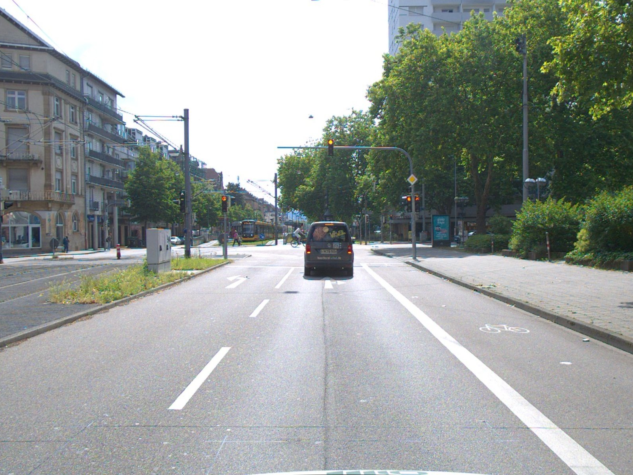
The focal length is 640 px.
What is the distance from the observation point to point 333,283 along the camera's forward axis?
1909cm

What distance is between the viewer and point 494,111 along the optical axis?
148 ft

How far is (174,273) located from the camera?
67.1 feet

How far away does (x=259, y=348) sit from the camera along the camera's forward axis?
8.54 metres

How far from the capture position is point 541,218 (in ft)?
89.4

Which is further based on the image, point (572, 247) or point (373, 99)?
point (373, 99)

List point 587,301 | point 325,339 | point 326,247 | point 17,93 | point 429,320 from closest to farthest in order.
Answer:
point 325,339
point 429,320
point 587,301
point 326,247
point 17,93

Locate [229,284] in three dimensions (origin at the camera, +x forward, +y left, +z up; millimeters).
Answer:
(19044, 2570, -1316)

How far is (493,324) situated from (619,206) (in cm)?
1177

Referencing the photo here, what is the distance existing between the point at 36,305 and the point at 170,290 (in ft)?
15.3

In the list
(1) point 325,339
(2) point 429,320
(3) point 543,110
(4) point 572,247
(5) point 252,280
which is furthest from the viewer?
(3) point 543,110

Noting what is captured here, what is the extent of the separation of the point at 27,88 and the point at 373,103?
1291 inches

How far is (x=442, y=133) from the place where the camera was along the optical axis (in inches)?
1781

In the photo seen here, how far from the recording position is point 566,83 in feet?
53.3

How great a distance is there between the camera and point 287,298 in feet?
48.7

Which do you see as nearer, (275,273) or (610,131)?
(275,273)

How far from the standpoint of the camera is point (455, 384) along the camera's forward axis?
21.7 feet

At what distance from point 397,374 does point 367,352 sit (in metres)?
1.26

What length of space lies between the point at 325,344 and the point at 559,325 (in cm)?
433

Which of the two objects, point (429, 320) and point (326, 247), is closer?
point (429, 320)

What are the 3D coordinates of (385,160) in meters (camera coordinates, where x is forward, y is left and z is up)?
(53.27, -5.78, 6.16)

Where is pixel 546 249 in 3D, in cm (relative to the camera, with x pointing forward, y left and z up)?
(2653, -969, -50)

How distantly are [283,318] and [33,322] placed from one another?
160 inches
